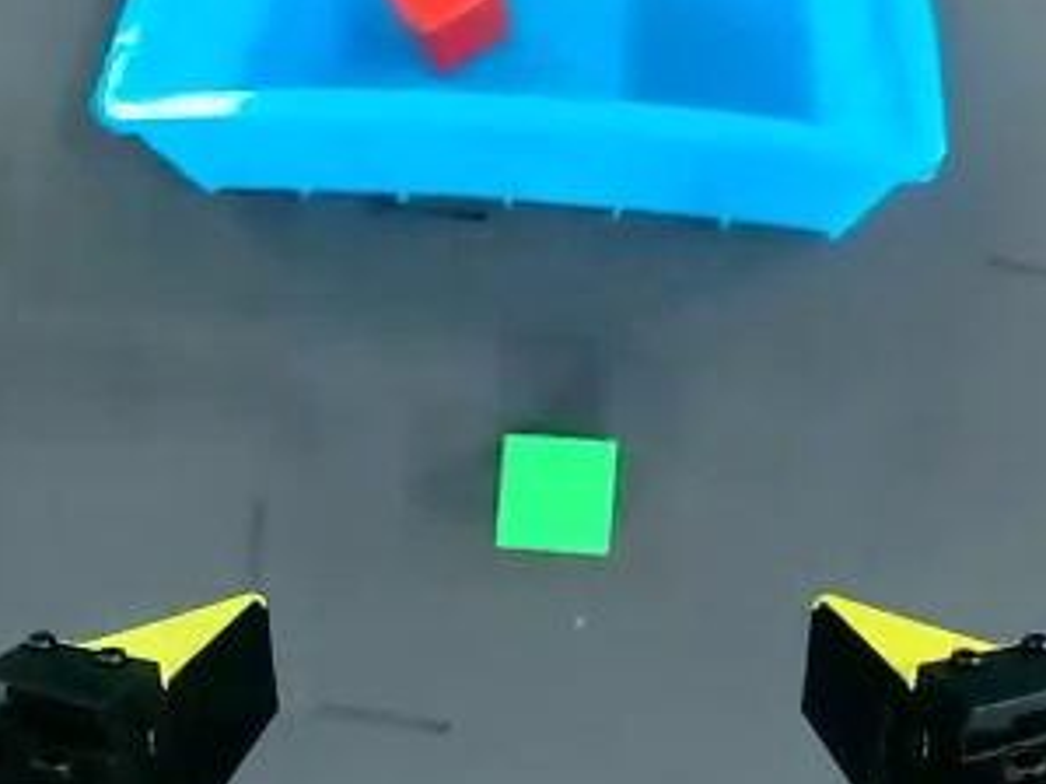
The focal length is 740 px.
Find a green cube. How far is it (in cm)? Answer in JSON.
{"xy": [554, 495], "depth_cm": 19.0}
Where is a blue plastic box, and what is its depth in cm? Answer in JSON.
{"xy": [536, 152], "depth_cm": 18.6}
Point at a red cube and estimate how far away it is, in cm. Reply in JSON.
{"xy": [449, 1], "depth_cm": 21.1}
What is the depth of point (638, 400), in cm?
22.2
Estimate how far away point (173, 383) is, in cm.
22.1
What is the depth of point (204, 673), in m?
0.075
